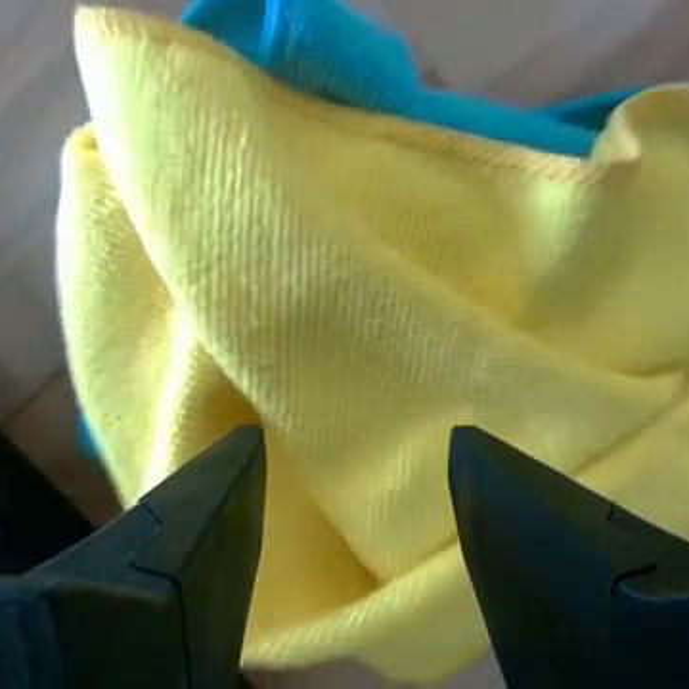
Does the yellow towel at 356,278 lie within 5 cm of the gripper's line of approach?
Yes.
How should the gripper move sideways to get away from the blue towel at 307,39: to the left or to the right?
Right.
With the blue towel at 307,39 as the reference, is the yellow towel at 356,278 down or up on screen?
Down.
